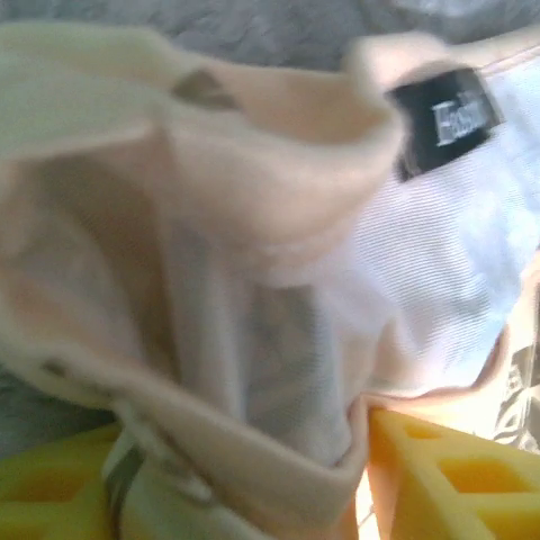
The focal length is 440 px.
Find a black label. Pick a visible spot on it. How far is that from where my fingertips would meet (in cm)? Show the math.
Where the fingertips would meet: pixel (263, 436), depth ≈ 9.3 cm
Black label: pixel (450, 111), depth ≈ 9.6 cm
Forward = object depth − fingertip depth = 9.6 − 9.3 = 0.3 cm
Right of the fingertips ≈ 4.1 cm
Down from the fingertips ≈ -7.0 cm
Straight-line distance = √(forward² + right² + down²) = √(0.3² + 4.1² + (-7.0)²) = 8.1 cm
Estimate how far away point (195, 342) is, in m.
0.07
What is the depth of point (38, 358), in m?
0.07
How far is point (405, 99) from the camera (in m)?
0.09
